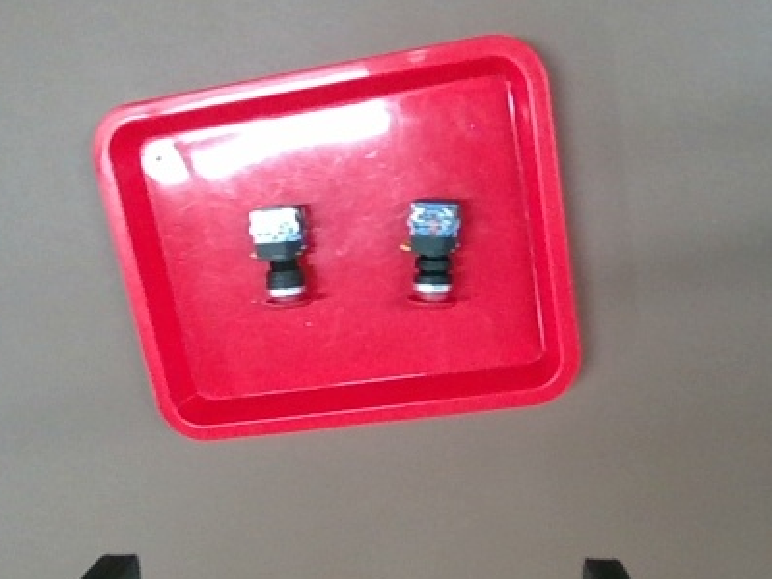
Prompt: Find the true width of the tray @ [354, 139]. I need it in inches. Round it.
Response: 13 in.

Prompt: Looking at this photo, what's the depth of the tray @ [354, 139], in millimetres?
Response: 554 mm.

